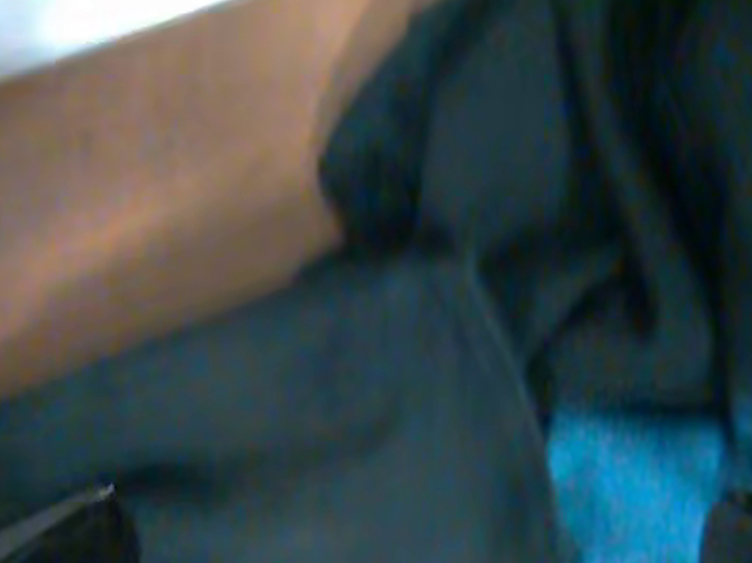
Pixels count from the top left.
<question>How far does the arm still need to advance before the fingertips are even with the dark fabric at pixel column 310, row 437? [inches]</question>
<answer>4.8in ahead.</answer>
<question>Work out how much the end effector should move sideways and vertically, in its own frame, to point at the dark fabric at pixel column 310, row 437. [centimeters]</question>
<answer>To line the gripper up with the dark fabric at pixel column 310, row 437 in its own frame, it should move 4.2cm to the left and 7.9cm down.</answer>
